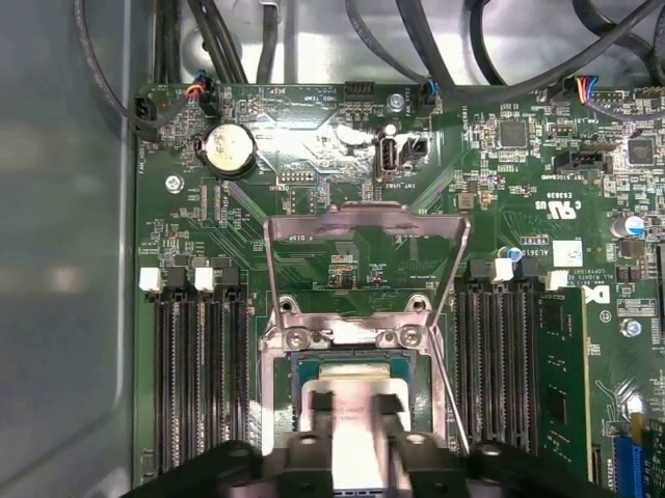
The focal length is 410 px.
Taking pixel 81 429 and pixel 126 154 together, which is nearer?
pixel 81 429

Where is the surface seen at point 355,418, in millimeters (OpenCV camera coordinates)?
(9, 66, 163)

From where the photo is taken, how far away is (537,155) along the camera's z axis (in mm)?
182

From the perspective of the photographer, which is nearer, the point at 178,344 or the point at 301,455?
the point at 301,455

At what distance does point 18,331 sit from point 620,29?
0.792 ft

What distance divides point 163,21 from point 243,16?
0.125 feet

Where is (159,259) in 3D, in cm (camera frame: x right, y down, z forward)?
(-7.3, 0.2, 17.3)

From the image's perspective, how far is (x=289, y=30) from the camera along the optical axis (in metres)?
0.20

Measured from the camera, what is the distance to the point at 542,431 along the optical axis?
6.60 inches

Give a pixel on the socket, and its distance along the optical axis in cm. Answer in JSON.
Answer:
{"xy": [348, 334], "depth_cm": 17.0}

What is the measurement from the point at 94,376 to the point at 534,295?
174 mm

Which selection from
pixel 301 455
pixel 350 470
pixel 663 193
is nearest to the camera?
pixel 301 455

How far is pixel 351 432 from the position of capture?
0.16 meters

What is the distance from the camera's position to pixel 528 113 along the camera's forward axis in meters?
0.18

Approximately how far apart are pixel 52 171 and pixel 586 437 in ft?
0.65

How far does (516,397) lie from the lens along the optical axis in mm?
172

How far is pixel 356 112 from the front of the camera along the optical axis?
181 millimetres

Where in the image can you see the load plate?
(364, 217)

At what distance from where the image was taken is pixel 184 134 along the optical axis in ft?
0.58
